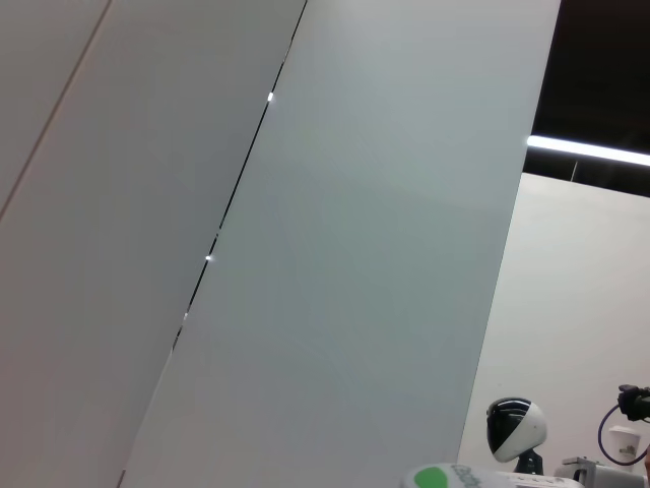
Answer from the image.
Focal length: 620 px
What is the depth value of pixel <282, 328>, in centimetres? Its depth is about 83.3 cm.
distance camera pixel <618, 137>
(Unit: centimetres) 411.6 cm, roughly.
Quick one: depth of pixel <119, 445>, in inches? That's 30.3 in.
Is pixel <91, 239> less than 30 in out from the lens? yes
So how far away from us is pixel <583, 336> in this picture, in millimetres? Roughly 3229 mm from the viewpoint.
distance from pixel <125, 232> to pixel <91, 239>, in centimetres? I'd say 5.6 cm.
